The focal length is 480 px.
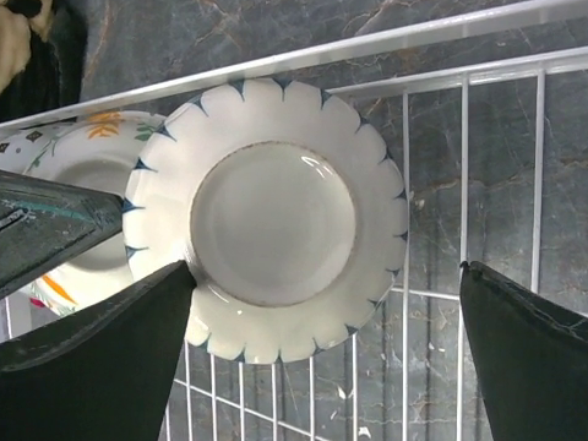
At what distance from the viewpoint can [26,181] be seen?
0.603ft

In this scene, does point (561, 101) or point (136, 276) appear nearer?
point (136, 276)

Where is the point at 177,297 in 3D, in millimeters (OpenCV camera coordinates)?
(-33, 22, 138)

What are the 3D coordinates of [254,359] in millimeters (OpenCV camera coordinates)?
(-13, 47, 162)

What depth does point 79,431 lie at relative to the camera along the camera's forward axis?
0.280 ft

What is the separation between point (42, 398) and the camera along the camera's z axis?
75 mm

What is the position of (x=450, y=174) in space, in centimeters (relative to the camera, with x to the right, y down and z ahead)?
(7.6, -2.2, 22.7)

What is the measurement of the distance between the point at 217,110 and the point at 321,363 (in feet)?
0.631

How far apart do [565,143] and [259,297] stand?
0.143 metres

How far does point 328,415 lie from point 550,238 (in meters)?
0.175

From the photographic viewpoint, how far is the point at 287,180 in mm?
151

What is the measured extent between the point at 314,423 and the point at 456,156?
0.192 meters

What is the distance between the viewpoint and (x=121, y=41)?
1.335 ft

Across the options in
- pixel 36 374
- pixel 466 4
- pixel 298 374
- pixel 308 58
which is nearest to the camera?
pixel 36 374

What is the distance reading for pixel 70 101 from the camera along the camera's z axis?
1.521 ft

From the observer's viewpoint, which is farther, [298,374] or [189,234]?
[298,374]

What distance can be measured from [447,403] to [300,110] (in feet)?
0.571

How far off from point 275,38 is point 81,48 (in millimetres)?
243

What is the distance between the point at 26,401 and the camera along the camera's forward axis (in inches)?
2.79

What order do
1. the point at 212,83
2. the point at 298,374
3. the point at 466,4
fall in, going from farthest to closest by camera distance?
the point at 298,374 → the point at 466,4 → the point at 212,83

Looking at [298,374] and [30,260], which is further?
[298,374]

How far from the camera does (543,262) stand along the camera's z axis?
202mm

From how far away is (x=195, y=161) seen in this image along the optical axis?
0.508 feet
